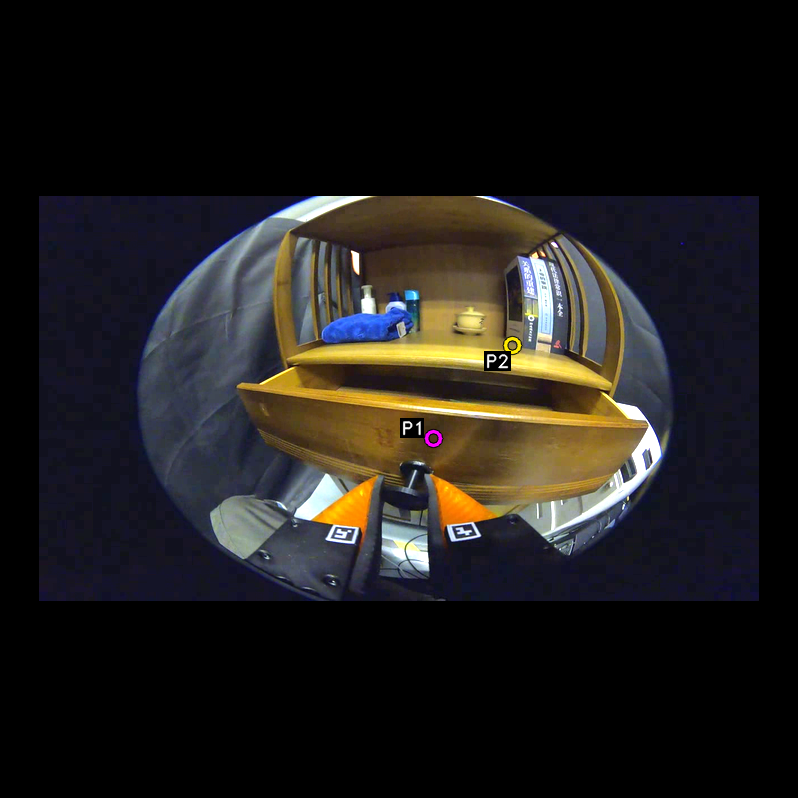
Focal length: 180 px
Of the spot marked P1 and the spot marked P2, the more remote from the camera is the spot marked P2.
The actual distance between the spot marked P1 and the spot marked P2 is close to 0.33 meters.
